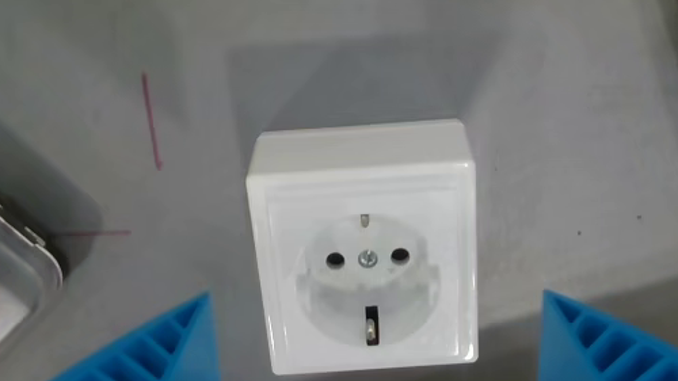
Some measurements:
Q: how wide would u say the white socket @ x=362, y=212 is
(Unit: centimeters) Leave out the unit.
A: 6.0
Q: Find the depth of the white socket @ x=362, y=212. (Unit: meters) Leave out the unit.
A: 0.217
